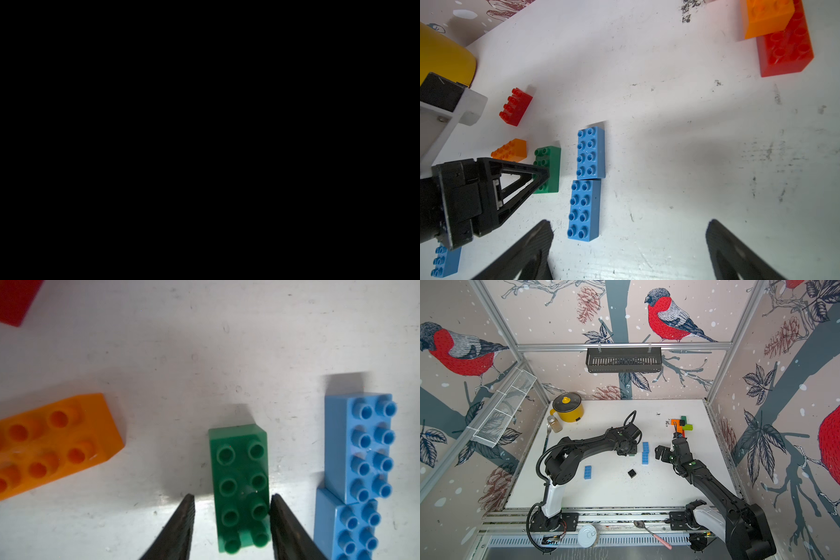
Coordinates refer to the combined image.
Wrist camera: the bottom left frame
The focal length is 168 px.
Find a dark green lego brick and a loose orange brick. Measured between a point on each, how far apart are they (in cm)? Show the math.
Dark green lego brick: pixel (239, 488), depth ≈ 9.3 cm
Loose orange brick: pixel (50, 442), depth ≈ 7.4 cm
Offset across the image ≈ 8.9 cm
Depth offset = 9.3 - 7.4 = 1.9 cm
Total distance = √(offset across the image² + depth offset²) = √(8.9² + 1.9²) = 9.1 cm
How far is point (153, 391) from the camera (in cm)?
9.7
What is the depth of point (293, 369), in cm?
10.9
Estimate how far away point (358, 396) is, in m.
0.102
